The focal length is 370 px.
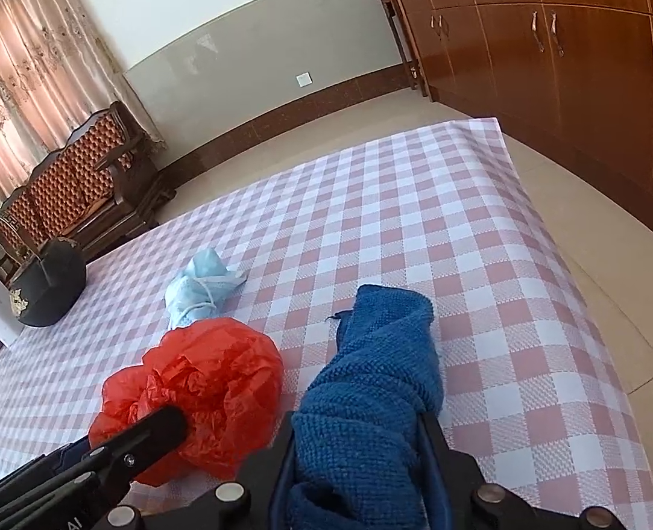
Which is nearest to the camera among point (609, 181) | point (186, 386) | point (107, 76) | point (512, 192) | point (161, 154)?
point (186, 386)

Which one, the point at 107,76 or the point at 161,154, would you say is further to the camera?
the point at 161,154

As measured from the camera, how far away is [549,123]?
97.9 centimetres

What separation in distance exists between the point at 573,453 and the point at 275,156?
7.180 feet

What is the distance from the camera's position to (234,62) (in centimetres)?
217.3

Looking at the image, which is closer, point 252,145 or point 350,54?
point 350,54

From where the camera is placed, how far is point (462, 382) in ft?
0.460

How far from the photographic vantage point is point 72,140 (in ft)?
6.957

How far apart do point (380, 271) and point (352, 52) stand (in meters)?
2.485

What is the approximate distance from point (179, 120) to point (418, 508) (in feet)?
8.988

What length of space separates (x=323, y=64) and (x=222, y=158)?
0.960 metres

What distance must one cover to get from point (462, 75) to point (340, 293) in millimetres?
1619

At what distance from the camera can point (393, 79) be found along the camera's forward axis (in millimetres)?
2344

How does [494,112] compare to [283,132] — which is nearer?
[494,112]

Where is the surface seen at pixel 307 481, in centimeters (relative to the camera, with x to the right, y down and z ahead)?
(-0.6, 5.7, 8.6)

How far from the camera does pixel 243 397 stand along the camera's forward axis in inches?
5.94

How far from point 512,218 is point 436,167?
99 millimetres

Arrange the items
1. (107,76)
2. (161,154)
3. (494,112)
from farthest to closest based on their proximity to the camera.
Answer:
(161,154) → (107,76) → (494,112)

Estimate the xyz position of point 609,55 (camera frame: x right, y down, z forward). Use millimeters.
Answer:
(630, -538, 574)

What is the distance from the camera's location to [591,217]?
804mm

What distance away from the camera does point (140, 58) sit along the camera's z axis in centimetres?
202.8

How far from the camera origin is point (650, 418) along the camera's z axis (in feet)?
1.298

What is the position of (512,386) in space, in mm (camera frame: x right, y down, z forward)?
(74, 47, 128)
